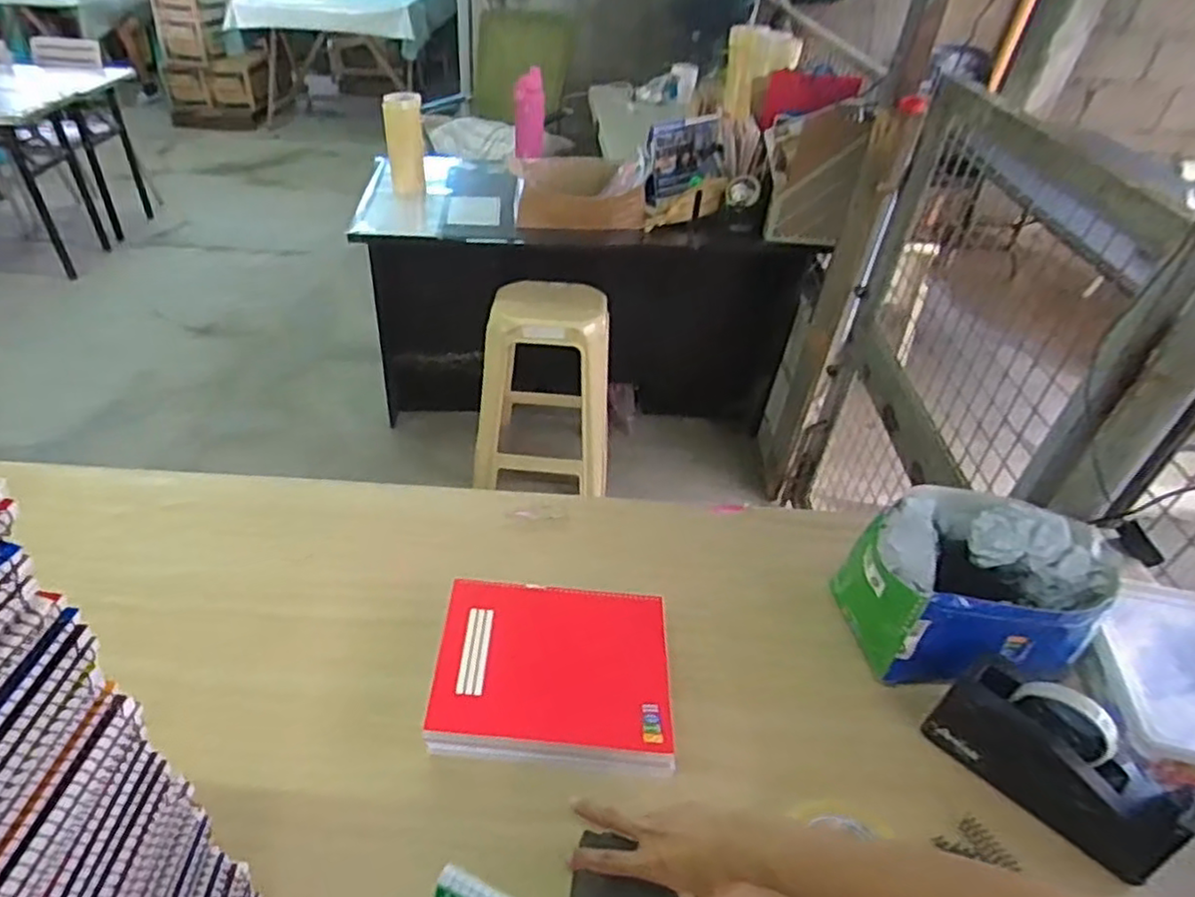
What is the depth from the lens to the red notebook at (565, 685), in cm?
75.7
